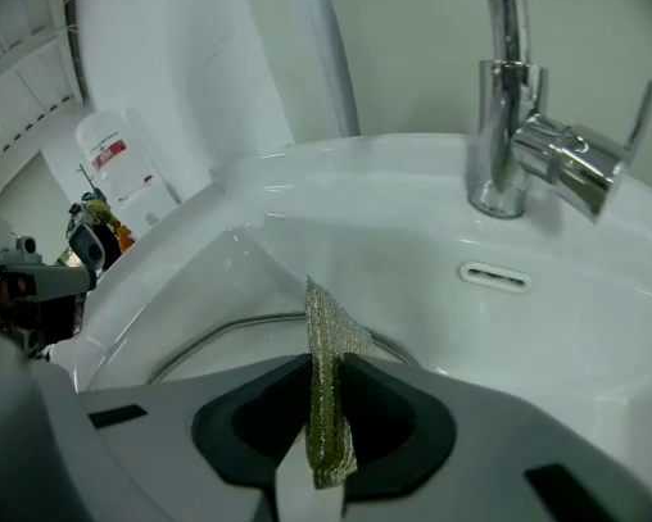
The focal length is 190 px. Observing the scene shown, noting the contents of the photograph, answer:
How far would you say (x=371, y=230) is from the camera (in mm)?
159

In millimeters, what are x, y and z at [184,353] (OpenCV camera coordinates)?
(-177, 116, 198)

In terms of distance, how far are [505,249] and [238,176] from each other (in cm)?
41.7

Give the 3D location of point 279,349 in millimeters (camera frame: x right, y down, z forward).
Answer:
(-60, 113, 232)

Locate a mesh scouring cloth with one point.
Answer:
[326, 376]

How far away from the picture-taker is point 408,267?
6.03 inches

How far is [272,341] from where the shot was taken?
0.24m

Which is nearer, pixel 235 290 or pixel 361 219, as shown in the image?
pixel 361 219

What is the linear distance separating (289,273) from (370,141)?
19.0cm

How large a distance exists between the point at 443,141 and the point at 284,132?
21.4cm

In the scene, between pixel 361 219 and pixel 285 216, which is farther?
pixel 285 216

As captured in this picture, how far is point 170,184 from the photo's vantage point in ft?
2.70

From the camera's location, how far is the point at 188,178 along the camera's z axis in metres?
0.60

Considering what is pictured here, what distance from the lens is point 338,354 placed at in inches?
4.31

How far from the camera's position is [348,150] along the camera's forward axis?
21.2 centimetres

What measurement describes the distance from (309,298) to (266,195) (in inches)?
8.12

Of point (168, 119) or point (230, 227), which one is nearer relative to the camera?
point (230, 227)

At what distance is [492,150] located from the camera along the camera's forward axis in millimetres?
100
